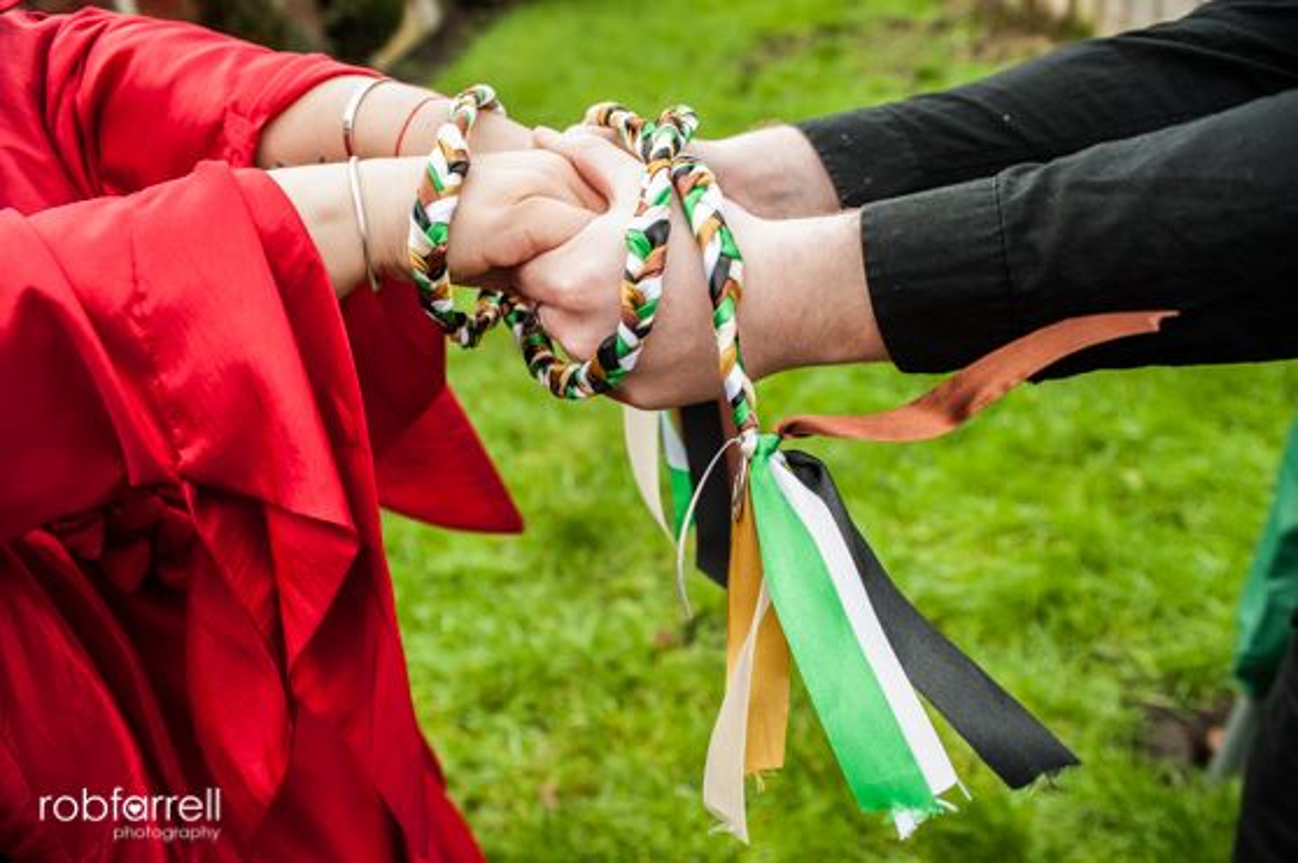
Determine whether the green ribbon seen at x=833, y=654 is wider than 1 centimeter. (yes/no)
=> yes
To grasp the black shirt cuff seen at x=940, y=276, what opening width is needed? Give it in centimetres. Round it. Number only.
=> 7
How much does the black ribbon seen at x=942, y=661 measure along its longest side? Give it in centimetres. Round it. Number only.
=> 21
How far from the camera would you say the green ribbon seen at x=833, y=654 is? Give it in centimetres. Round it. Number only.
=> 105
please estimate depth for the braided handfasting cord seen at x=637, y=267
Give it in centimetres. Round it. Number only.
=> 107
